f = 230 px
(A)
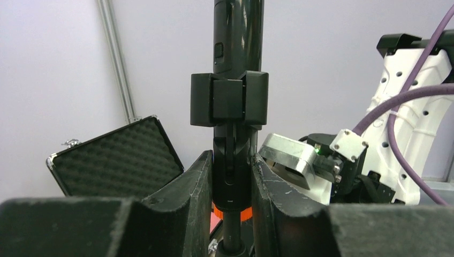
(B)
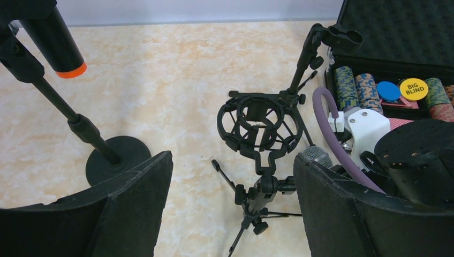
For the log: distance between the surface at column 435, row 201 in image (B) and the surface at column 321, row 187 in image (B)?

14.5 centimetres.

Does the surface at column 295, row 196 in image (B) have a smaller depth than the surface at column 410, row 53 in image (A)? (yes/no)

No.

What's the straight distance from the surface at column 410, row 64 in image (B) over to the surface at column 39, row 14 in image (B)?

64.8 centimetres.

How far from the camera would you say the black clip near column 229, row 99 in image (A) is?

10.9 centimetres.

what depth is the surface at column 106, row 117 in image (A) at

78.2 centimetres.

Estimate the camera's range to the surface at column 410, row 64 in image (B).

51.0 centimetres.

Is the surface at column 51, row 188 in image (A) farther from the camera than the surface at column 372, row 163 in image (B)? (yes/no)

Yes.

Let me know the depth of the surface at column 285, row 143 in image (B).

24.4 centimetres.

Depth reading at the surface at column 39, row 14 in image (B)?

20.4 centimetres.

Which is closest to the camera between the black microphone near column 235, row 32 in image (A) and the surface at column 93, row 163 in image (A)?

The black microphone near column 235, row 32 in image (A).

